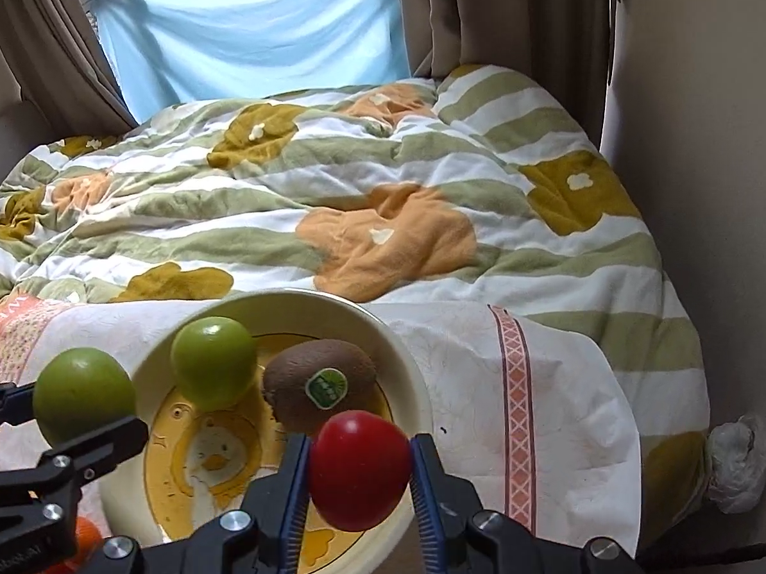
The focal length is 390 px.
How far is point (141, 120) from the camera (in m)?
1.27
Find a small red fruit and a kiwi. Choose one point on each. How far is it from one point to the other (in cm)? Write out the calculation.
Small red fruit: pixel (358, 463), depth: about 10.2 cm
Kiwi: pixel (319, 379), depth: about 19.6 cm
Offset across the image: about 2.4 cm
Depth offset = 19.6 - 10.2 = 9.4 cm
Total distance = sqrt(offset across the image^2 + depth offset^2) = sqrt(2.4^2 + 9.4^2) = 9.7 cm
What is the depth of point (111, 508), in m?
0.18
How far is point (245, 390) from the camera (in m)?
0.22
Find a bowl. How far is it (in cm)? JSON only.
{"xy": [149, 506], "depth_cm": 20.4}
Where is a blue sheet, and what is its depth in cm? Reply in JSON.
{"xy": [298, 11], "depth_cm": 94.8}
